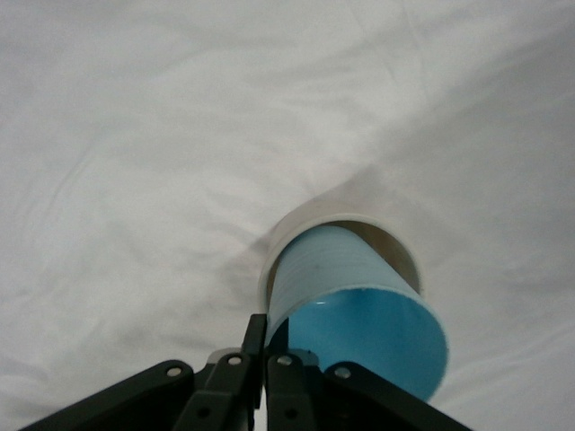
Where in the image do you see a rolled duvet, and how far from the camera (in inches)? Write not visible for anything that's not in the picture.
not visible
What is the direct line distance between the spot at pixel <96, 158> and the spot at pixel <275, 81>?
About 5.5 inches.
